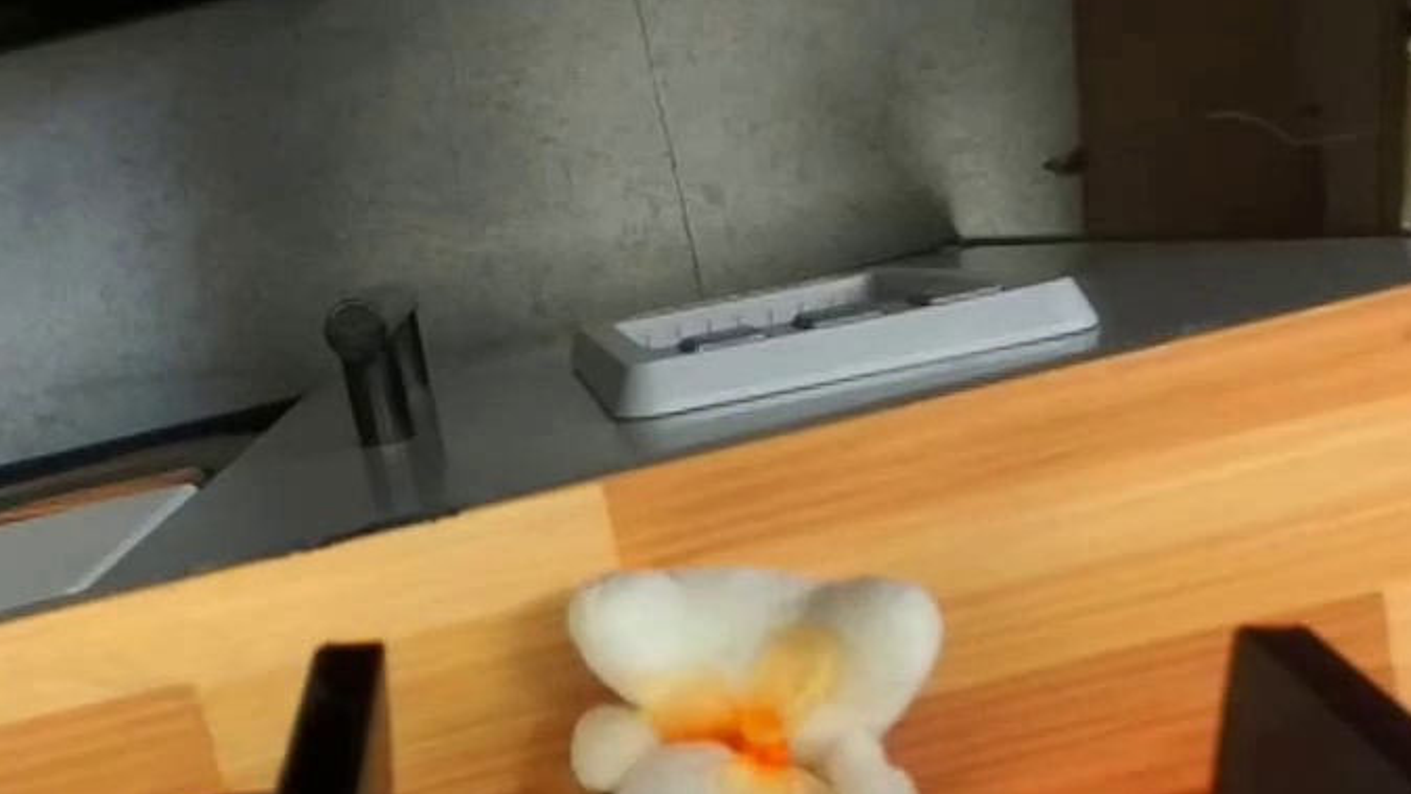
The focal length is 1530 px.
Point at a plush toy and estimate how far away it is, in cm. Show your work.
Position in the image: (763, 669)
Endpoints: (571, 757), (892, 763)
Size in the image = sqrt((892 - 571)**2 + (763 - 757)**2) = 321 px
Real size ~ 4.6 cm
Depth = focal length * real size / size in the image = 1530 * 4.6 / 321 = 21.9 cm
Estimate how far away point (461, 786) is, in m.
0.246
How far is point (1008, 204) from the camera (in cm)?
81.1
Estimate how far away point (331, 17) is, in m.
0.791
